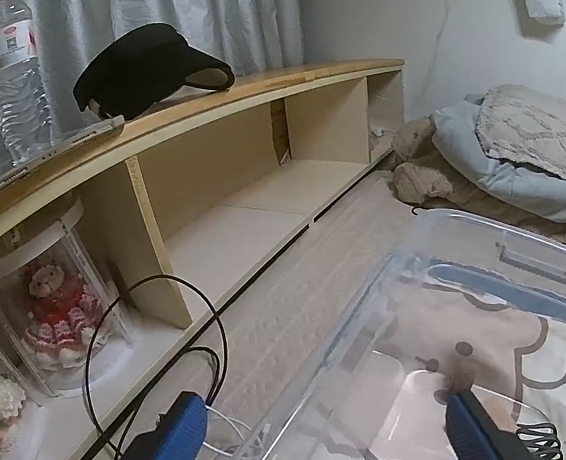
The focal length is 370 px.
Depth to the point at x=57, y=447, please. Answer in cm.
~32.5 cm.

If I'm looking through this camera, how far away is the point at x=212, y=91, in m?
~0.504 m.

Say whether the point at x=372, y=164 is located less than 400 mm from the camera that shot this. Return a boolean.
False

